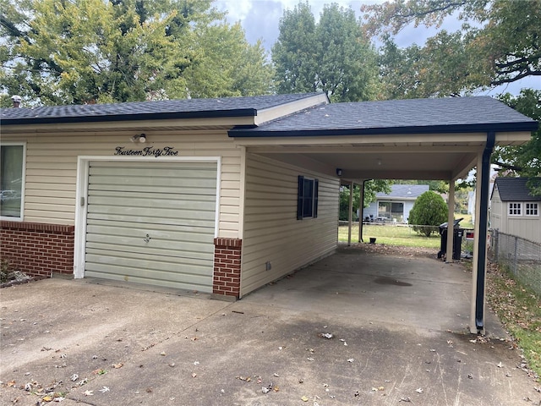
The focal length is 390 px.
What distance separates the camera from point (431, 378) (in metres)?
3.53

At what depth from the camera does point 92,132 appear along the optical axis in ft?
22.8

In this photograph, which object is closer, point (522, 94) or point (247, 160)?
point (247, 160)

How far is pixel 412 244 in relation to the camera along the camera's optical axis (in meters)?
16.1

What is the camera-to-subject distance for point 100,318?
16.2 ft

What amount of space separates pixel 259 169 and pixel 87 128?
297cm

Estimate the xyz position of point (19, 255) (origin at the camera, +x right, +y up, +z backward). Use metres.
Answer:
(-4.80, -1.01, -7.40)

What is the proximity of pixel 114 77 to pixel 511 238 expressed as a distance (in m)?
18.7

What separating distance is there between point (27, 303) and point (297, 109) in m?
5.60

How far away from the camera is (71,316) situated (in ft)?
16.3

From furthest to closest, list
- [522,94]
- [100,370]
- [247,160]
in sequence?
[522,94], [247,160], [100,370]

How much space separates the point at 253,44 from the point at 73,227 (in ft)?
84.6

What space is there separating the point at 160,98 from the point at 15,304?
1919cm

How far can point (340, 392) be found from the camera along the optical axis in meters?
3.23

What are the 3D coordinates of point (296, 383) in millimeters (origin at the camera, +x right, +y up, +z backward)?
(224, -1571, -3359)

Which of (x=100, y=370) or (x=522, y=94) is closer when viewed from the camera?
(x=100, y=370)

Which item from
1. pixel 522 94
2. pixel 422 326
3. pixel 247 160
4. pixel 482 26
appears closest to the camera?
pixel 422 326

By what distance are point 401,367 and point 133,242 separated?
4943 mm

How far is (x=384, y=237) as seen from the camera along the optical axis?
19.0m

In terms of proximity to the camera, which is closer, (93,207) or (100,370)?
(100,370)

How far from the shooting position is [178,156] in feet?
21.1

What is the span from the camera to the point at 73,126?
6520mm

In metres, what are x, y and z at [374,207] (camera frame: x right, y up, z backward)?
(9.49, -0.42, -35.09)
